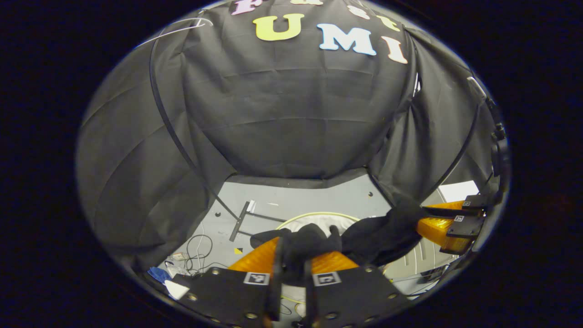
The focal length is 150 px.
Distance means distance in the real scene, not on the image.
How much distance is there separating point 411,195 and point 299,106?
1.264 meters

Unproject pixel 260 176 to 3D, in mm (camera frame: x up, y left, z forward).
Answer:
(-118, 297, 1391)

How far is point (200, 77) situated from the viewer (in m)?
0.648

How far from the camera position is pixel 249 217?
106.7cm

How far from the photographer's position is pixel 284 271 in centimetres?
7.6

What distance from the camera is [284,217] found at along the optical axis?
105.2 cm

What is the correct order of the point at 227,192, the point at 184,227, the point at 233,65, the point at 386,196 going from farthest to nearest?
the point at 227,192, the point at 386,196, the point at 184,227, the point at 233,65

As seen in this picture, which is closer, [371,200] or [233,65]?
[233,65]

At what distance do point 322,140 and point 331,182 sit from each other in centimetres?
46.7

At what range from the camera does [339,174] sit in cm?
131.8

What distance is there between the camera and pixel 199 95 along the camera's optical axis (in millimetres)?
742

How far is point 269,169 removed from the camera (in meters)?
1.302

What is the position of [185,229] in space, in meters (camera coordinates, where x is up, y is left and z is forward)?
(-0.590, 0.858, 0.842)

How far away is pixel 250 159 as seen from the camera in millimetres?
1212

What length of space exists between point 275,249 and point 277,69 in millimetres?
909

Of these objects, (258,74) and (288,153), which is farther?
(288,153)

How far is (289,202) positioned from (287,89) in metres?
0.951

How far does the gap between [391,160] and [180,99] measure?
1.630 meters

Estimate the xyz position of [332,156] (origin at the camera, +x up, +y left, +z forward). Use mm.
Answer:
(82, -337, 1147)

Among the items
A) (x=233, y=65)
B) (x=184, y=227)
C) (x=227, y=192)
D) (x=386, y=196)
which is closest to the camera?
(x=233, y=65)

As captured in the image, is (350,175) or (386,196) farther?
(350,175)

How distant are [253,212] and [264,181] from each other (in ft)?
1.170

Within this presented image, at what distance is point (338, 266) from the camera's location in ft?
0.243
